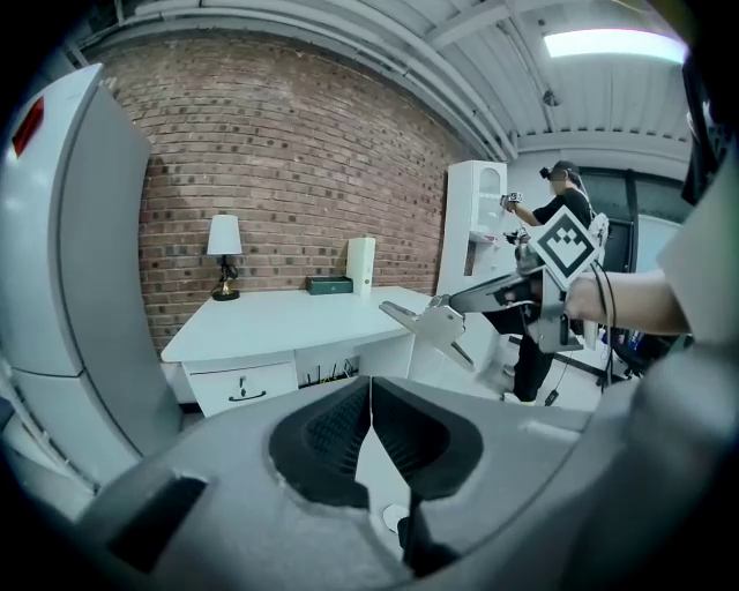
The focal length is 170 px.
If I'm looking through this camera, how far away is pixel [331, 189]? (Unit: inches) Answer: 37.2
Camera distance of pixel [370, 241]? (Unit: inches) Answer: 35.0
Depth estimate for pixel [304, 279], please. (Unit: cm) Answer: 98.6
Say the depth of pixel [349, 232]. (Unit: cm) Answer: 107.7
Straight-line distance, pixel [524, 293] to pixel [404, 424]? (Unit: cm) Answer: 21.3
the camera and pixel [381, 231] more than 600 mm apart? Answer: Yes
